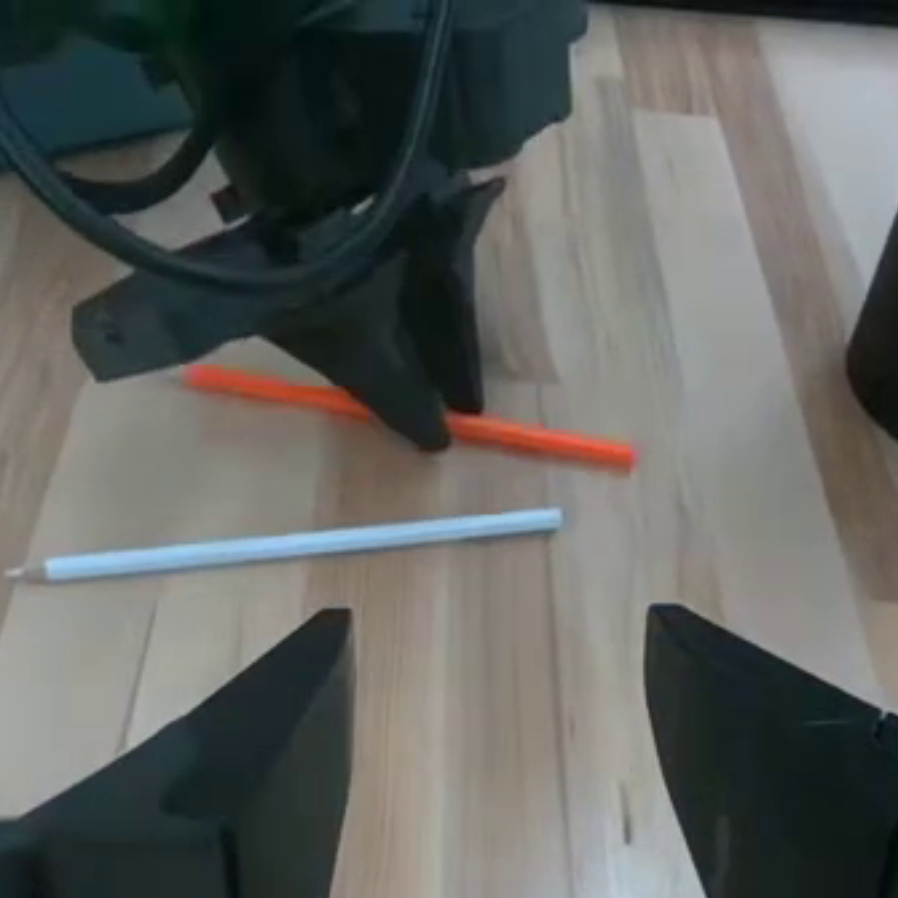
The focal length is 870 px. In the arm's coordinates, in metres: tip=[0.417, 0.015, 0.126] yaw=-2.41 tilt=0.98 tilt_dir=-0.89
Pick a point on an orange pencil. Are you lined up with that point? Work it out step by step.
Orange pencil: pixel (489, 430)
Where the gripper would land if lowered straight down: (411, 879)
Error right in the picture ≈ 0.025 m
Error up in the picture ≈ 0.147 m
Picture right, in the arm's axes = (cos(yaw), sin(yaw)) = (cos(-2.41), sin(-2.41)) = (-0.744, -0.668)
Picture up, in the arm's axes = (-sin(yaw), cos(yaw)) = (0.668, -0.744)
Move = error right × picture right + error up × picture up = 0.025 × (-0.744, -0.668) + 0.147 × (0.668, -0.744) = (0.080, -0.126) m
Target = tip + move = (0.417, 0.015) + (0.080, -0.126) = (0.497, -0.111) m
Distance to move = √(0.080² + (-0.126)²) = 0.149 m
Lined up (within 0.02 m)? 0.149 ≥ 0.02, so no
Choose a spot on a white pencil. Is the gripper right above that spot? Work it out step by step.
White pencil: pixel (532, 521)
Where the gripper would land if lowered straight down: (411, 879)
Error right in the picture ≈ 0.038 m
Error up in the picture ≈ 0.110 m
Picture right, in the arm's axes = (cos(yaw), sin(yaw)) = (cos(-2.41), sin(-2.41)) = (-0.744, -0.668)
Picture up, in the arm's axes = (-sin(yaw), cos(yaw)) = (0.668, -0.744)
Move = error right × picture right + error up × picture up = 0.038 × (-0.744, -0.668) + 0.110 × (0.668, -0.744) = (0.045, -0.107) m
Target = tip + move = (0.417, 0.015) + (0.045, -0.107) = (0.462, -0.092) m
Distance to move = √(0.045² + (-0.107)²) = 0.116 m
Lined up (within 0.02 m)? 0.116 ≥ 0.02, so no
